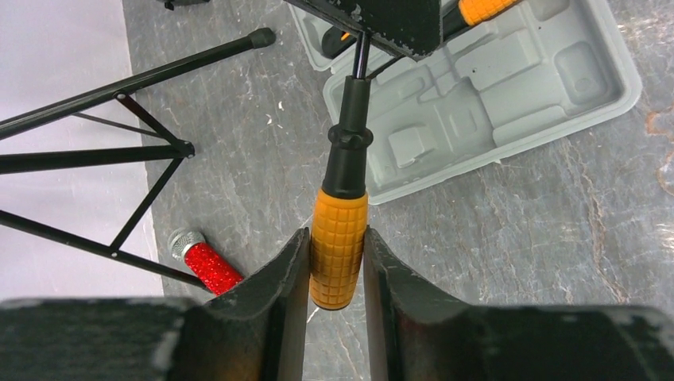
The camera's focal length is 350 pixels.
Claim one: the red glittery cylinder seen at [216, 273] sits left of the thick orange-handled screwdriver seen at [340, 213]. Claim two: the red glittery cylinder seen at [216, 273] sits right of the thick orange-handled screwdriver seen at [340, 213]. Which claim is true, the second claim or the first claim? the first claim
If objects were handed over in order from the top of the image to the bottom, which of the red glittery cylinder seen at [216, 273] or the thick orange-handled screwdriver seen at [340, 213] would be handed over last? the red glittery cylinder
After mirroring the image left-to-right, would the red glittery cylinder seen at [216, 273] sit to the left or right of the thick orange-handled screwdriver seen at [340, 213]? right
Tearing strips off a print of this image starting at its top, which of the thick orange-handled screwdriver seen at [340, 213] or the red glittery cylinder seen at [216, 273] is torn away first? the thick orange-handled screwdriver
